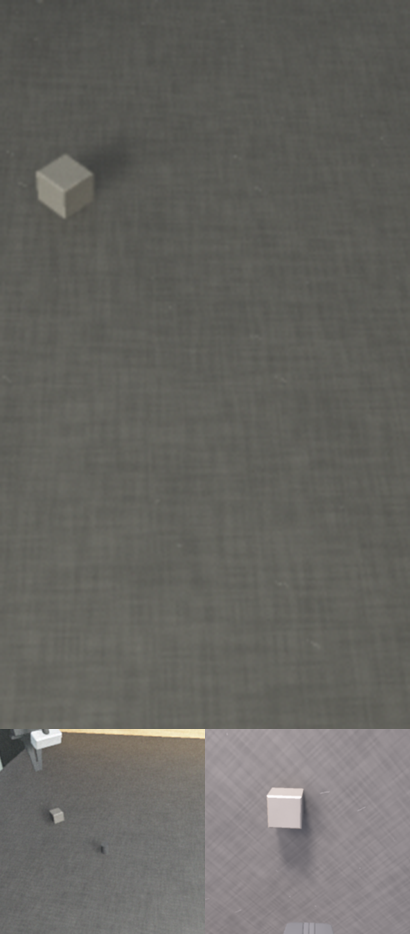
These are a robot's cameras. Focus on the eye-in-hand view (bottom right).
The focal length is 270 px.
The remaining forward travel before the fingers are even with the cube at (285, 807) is 122 millimeters.
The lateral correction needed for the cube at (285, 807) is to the left.
